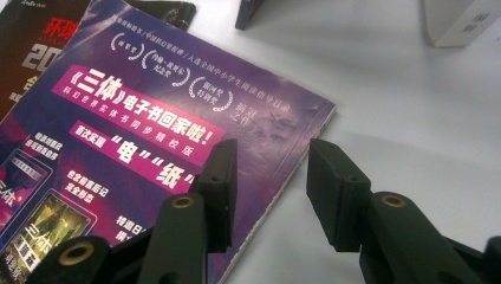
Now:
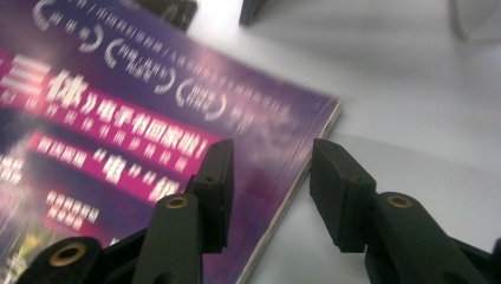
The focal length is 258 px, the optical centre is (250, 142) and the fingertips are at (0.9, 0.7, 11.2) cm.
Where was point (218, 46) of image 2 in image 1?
[223, 48]
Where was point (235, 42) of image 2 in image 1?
[233, 43]
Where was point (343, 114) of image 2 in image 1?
[336, 114]
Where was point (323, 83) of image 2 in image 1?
[319, 84]
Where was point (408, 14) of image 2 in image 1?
[385, 23]
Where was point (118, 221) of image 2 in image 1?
[126, 198]
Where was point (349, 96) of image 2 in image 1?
[341, 99]
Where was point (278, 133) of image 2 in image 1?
[278, 128]
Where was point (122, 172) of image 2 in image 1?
[134, 153]
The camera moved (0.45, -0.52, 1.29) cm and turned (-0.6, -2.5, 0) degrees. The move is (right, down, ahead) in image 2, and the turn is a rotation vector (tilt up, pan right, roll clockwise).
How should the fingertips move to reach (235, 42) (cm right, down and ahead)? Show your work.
In image 1: (233, 43)
Lens distortion: small
With the camera's turn undone = (233, 43) rotated by (0.6, 2.5, 0) degrees = (244, 40)
Shift in x = 244 - 235 = 9 px, too small to triangulate
Depth ~ 15.1 cm
Right of the camera = (x - centre x) * depth / focal length = (235 - 250) * 15.1 / 258 = -0.9 cm
Down from the camera = (y - centre y) * depth / focal length = (42 - 142) * 15.1 / 258 = -5.9 cm
From the fingertips = (right, down, depth) - fingertips = (-0.9, -5.9, 15.1) - (0.9, 0.7, 11.2) = (-1.8, -6.6, 3.9) cm
Between the fingers? no
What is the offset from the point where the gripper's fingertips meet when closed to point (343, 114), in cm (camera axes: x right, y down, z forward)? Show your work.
In image 1: (336, 114)
Lens distortion: small
With the camera's turn undone = (336, 114) rotated by (0.6, 2.5, 0) degrees = (349, 111)
Shift in x = 349 - 343 = 6 px, too small to triangulate
Depth ~ 11.7 cm
Right of the camera = (x - centre x) * depth / focal length = (343 - 250) * 11.7 / 258 = 4.2 cm
Down from the camera = (y - centre y) * depth / focal length = (114 - 142) * 11.7 / 258 = -1.3 cm
From the fingertips = (right, down, depth) - fingertips = (4.2, -1.3, 11.7) - (0.9, 0.7, 11.2) = (3.3, -2.0, 0.5) cm
Between the fingers? maybe
